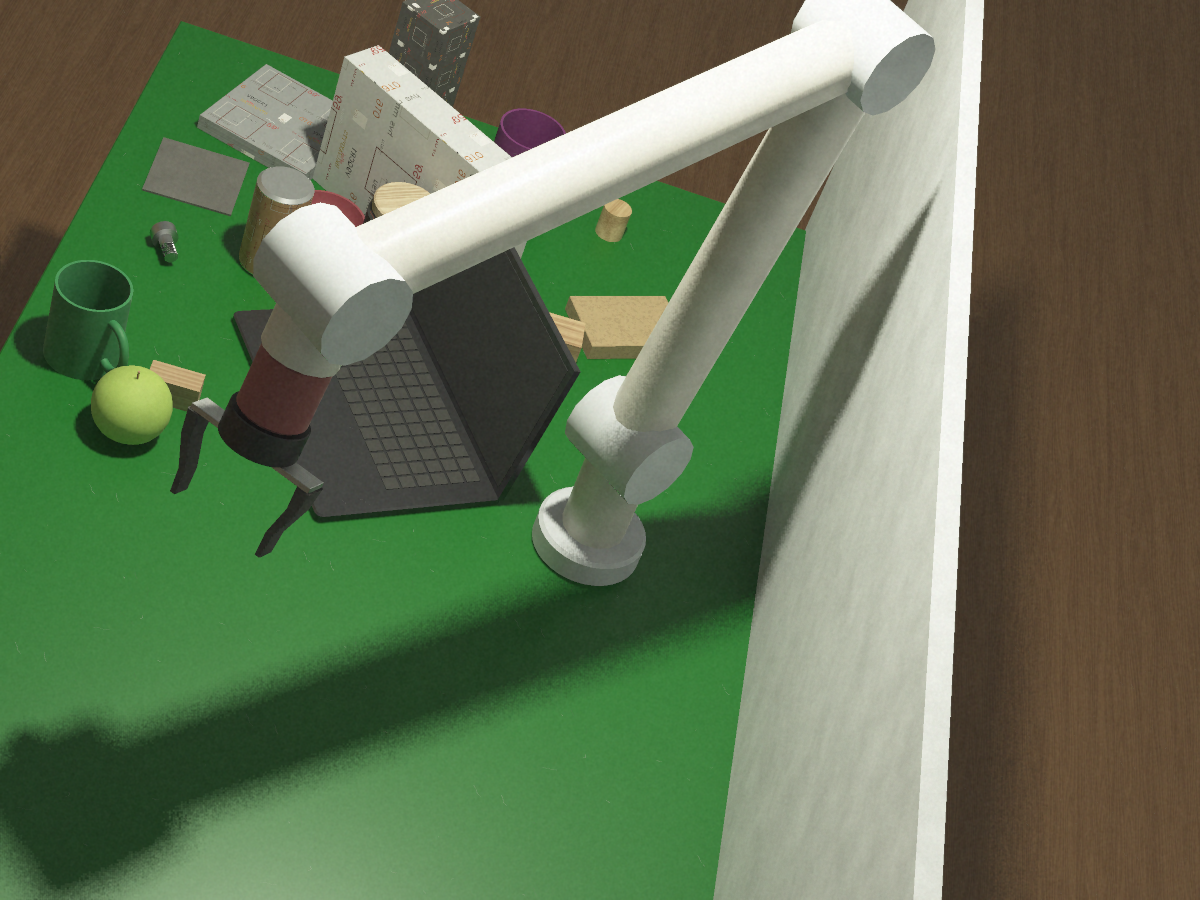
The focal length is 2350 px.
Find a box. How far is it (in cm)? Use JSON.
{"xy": [615, 323], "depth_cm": 281.6}
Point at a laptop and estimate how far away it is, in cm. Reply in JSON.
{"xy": [438, 399], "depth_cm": 264.4}
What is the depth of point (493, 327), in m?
2.583
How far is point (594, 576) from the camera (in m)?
2.509
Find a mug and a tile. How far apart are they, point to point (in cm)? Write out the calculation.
Mug: at (88, 320), depth ~ 246.4 cm
Tile: at (196, 176), depth ~ 281.5 cm
Gap across the image ~ 19.9 cm
Depth gap = 281.5 - 246.4 = 35.1 cm
Straight-line distance = sqrt(gap across the image**2 + depth gap**2) = sqrt(19.9**2 + 35.1**2) = 40.3 cm
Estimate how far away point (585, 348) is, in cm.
279.2
